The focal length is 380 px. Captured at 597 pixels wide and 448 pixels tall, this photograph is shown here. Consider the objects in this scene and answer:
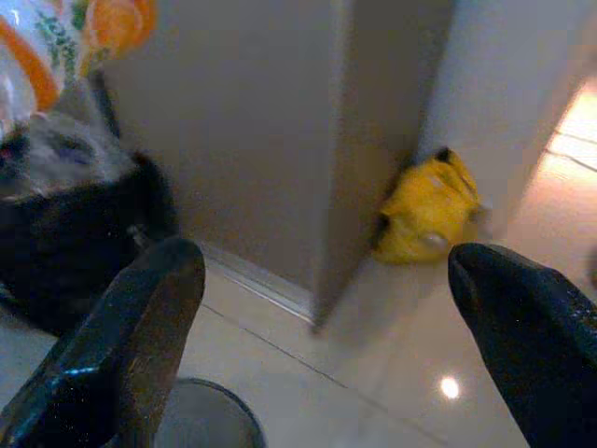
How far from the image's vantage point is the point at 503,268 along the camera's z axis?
0.263ft

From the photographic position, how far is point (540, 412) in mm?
71

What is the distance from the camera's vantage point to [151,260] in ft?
0.27

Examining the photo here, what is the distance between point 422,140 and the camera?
0.94 meters

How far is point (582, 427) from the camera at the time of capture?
0.06 metres

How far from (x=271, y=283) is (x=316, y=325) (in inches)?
5.47

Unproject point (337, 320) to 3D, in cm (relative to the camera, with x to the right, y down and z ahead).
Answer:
(9.3, 21.9, 84.5)

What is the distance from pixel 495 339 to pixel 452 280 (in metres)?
0.02

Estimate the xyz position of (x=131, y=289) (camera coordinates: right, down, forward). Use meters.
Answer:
(-0.030, 0.012, 0.070)

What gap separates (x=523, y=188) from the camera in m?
0.90

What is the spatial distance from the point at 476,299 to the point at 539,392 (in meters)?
0.02

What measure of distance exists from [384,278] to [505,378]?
84.9 cm

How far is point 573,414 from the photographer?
0.06m

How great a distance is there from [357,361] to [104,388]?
0.81 m

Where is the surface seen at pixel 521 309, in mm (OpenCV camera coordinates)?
(44, 17, 73)

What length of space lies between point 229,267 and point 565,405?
2.872 ft

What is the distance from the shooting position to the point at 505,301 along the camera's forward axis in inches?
3.09

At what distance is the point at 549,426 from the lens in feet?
0.23
